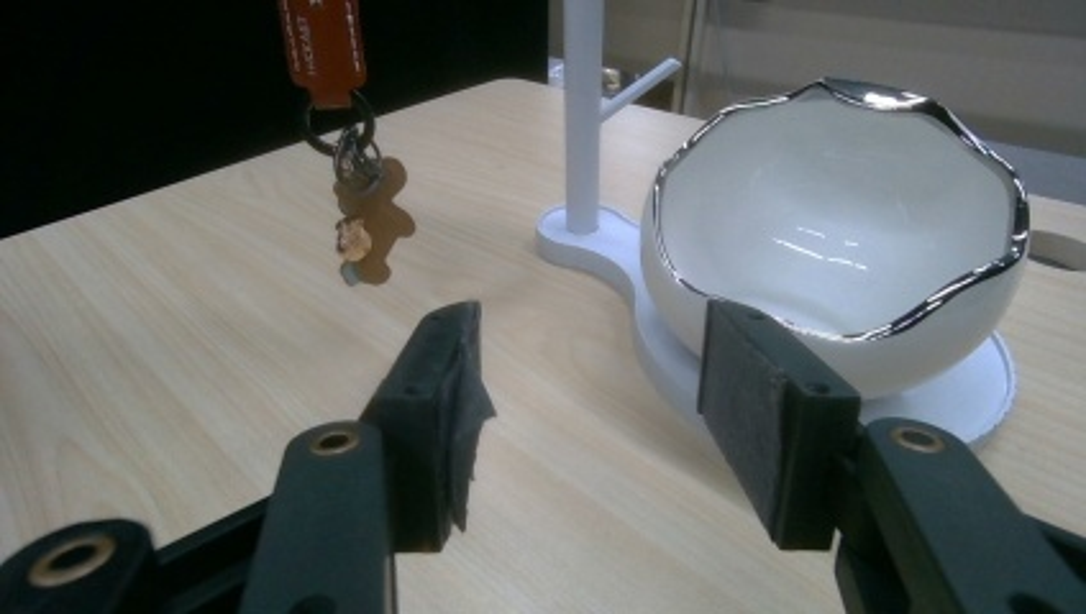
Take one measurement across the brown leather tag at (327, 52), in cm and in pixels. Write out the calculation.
Real size ≈ 2.4 cm
Opposite edges: (287, 57), (361, 48)
Size in pixels = √((361 - 287)² + (57 - 48)²) = 75 px
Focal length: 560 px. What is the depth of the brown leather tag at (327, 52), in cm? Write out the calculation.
Depth = focal length × real size / size in pixels = 560 × 2.4 / 75 = 17.9 cm
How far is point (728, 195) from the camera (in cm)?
25.9
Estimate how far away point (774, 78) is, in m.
1.611
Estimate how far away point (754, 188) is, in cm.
26.0
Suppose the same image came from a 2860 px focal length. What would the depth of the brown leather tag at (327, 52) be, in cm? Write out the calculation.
Depth = focal length × real size / size in pixels = 2860 × 2.4 / 75 = 91.5 cm
